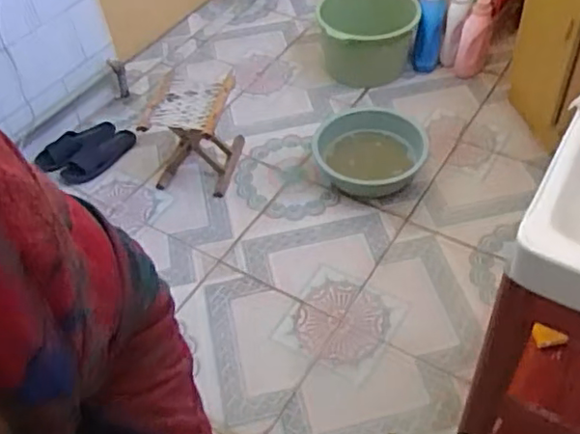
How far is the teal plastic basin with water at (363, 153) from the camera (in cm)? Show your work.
Edge pixels: (312, 152), (428, 152)
Physical size ≈ 36.2 cm
Size in the image = 428 - 312 = 116 px
Focal length ≈ 610 px
Depth = focal length · physical size / size in the image = 610 · 36.2 / 116 = 190.4 cm
